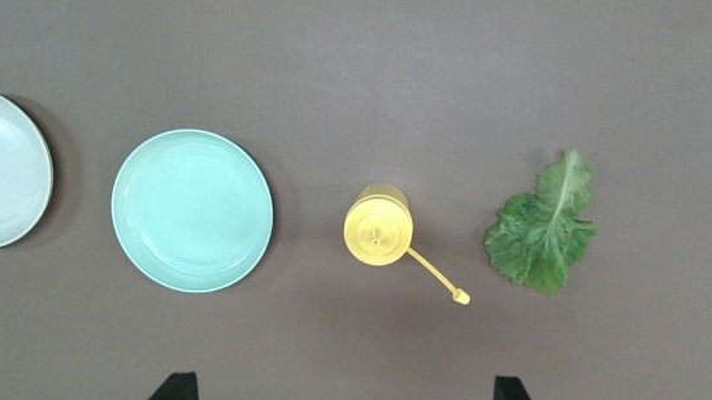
From the camera's view, which of the two is not the leftmost: the yellow squeeze bottle near [378, 224] or the green lettuce leaf?
[A] the green lettuce leaf [B] the yellow squeeze bottle
[A]
With the photo rotated by two full turns, is the yellow squeeze bottle near [378, 224] to the left or right of the green lettuce leaf?
[A] left [B] right
[A]
Could the gripper sweep through the whole left half of the photo and hit the mint-green plate near [192, 208]?
[A] yes [B] no
[A]
